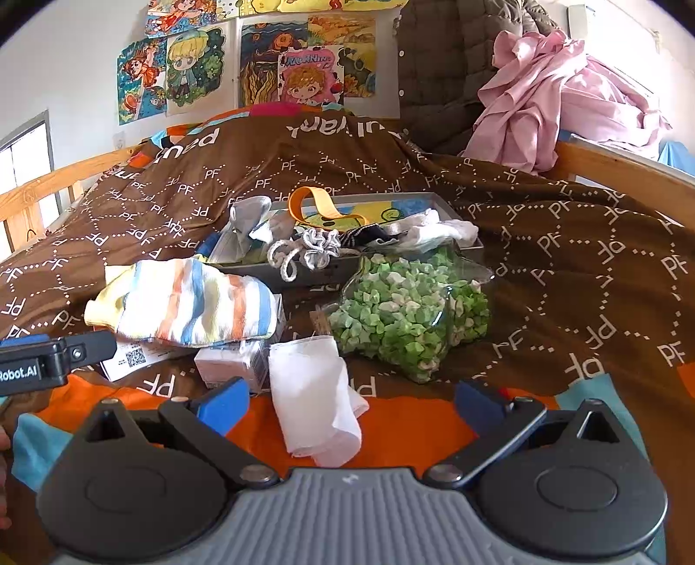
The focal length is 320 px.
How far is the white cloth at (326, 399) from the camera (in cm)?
22.9
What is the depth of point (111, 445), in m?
0.053
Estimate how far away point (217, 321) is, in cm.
25.4
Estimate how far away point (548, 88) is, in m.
0.427
